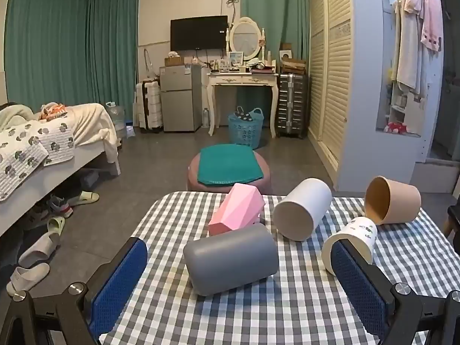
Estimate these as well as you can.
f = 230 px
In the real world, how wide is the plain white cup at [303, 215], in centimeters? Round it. About 7 cm.
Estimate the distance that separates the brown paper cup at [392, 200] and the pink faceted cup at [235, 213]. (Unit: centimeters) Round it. About 26 cm.
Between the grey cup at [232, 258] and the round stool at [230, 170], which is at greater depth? The round stool.
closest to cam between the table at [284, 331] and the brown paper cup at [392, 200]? The table.
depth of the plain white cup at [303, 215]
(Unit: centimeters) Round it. About 32 cm.
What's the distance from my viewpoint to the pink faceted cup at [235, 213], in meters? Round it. About 0.33 m.
